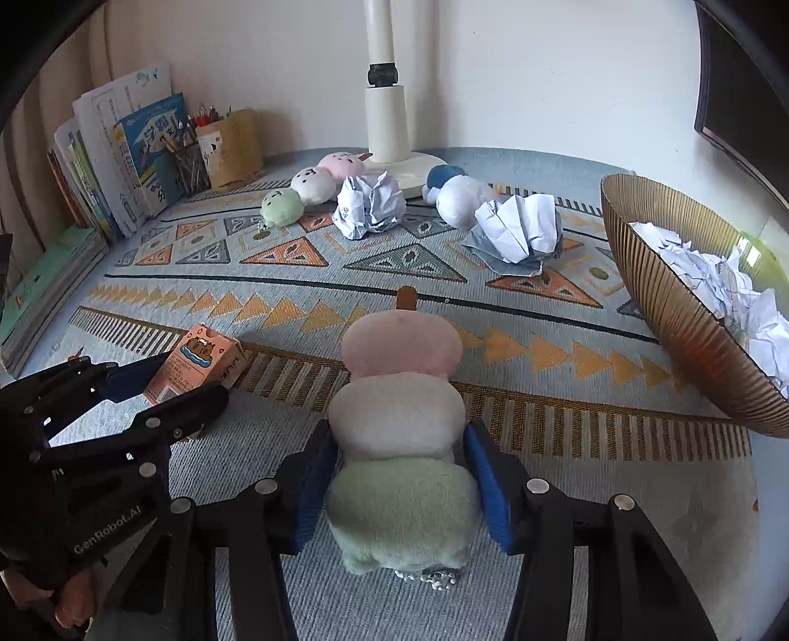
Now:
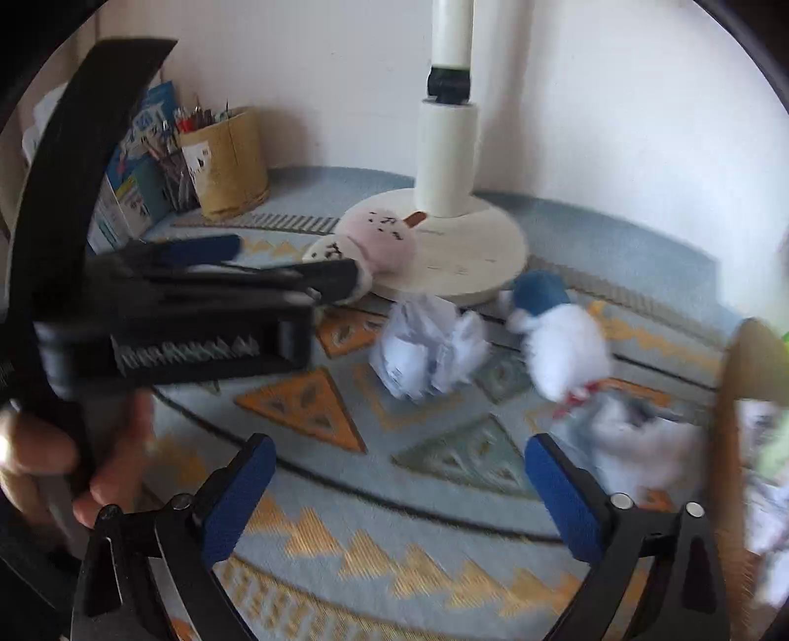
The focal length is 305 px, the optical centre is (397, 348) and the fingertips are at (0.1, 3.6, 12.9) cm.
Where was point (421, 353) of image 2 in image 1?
[360, 197]
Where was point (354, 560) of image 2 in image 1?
[313, 320]
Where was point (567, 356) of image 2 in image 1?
[460, 195]
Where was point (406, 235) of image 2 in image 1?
[357, 162]
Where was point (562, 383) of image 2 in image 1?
[459, 209]
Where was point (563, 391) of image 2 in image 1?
[461, 214]
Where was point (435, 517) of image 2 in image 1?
[374, 291]
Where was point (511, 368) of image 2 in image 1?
[432, 224]
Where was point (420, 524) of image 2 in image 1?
[363, 295]
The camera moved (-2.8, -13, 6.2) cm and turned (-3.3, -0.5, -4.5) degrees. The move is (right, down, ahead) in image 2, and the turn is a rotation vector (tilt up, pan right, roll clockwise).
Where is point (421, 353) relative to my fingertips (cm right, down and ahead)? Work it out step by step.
Match in image 1: (360, 197)
Lens distortion: too large to triangulate
Depth ≈ 13.6 cm
Right of the camera = (x - centre x) × depth / focal length = (421 - 397) × 13.6 / 305 = 1.1 cm
Down from the camera = (y - centre y) × depth / focal length = (353 - 348) × 13.6 / 305 = 0.2 cm
From the fingertips = (right, down, depth) - fingertips = (1.1, 0.2, 13.6) - (0.1, 3.6, 12.9) = (1.0, -3.4, 0.7) cm
Would the fingertips close on that exact spot? no
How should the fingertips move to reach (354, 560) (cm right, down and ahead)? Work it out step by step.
Match in image 1: (313, 320)
Lens distortion: too large to triangulate
Depth ≈ 11.5 cm
Right of the camera ≈ -2.0 cm
Down from the camera ≈ 9.8 cm
From the fingertips = (right, down, depth) - fingertips = (-2.0, 9.8, 11.5) - (0.1, 3.6, 12.9) = (-2.1, 6.2, -1.4) cm
Would the fingertips close on that exact spot? no
